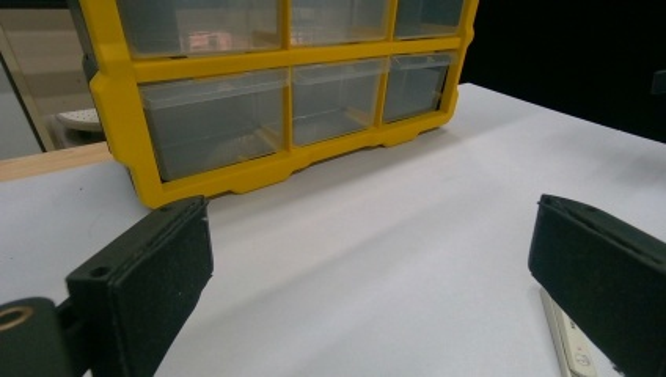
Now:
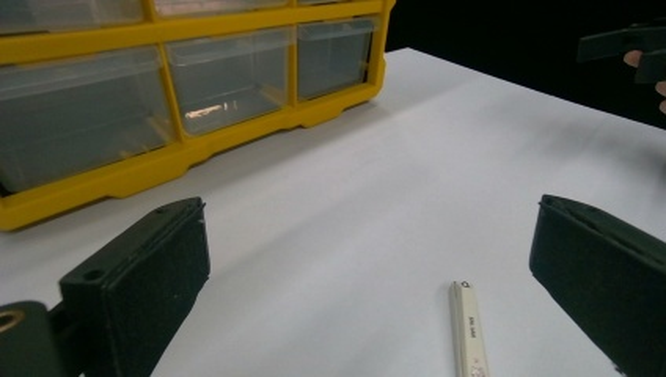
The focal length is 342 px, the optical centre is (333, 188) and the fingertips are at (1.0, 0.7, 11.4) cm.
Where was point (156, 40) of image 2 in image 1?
[287, 63]
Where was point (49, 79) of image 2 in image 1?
[214, 90]
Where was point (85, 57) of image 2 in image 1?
[237, 74]
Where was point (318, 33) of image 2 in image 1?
[406, 64]
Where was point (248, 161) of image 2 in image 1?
[339, 171]
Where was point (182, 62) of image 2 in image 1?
[304, 81]
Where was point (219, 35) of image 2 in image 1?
[330, 62]
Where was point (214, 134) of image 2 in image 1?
[313, 146]
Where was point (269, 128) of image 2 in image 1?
[357, 144]
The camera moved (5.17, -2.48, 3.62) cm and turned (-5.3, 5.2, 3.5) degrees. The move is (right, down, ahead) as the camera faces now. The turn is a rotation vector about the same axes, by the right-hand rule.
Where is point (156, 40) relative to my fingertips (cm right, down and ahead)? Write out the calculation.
In image 1: (287, 63)
Lens distortion: small
Corrected for the turn = (287, 63) rotated by (5.3, -5.2, -3.5) degrees = (243, 27)
Shift in x = 243 - 156 = 87 px
Pixels from centre = 243 - 333 = -90 px
Depth = (focal length × move right - pixels from centre × move ahead) / shift = (342 × 5.17 - (-90) × 3.62) / 87 = (1768.14 - (-325.8)) / 87 = 2093.94 / 87 = 24.1 cm
Right of the camera ≈ -12.6 cm
Down from the camera ≈ -10.6 cm
Offset = (right, down, depth) - fingertips = (-12.6, -10.6, 24.1) - (1.0, 0.7, 11.4) = (-13.6, -11.3, 12.7) cm
Would closing now pinch that exact spot? no
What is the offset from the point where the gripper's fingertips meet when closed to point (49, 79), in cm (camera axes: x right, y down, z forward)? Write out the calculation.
In image 1: (214, 90)
Lens distortion: small
Corrected for the turn = (214, 90) rotated by (5.3, -5.2, -3.5) degrees = (166, 59)
Shift in x = 166 - 49 = 117 px
Pixels from centre = 166 - 333 = -167 px
Depth = (focal length × move right - pixels from centre × move ahead) / shift = (342 × 5.17 - (-167) × 3.62) / 117 = (1768.14 - (-604.54)) / 117 = 2372.68 / 117 = 20.3 cm
Right of the camera ≈ -17.0 cm
Down from the camera ≈ -6.6 cm
Offset = (right, down, depth) - fingertips = (-17.0, -6.6, 20.3) - (1.0, 0.7, 11.4) = (-18.0, -7.3, 8.9) cm
Would closing now pinch that exact spot? no
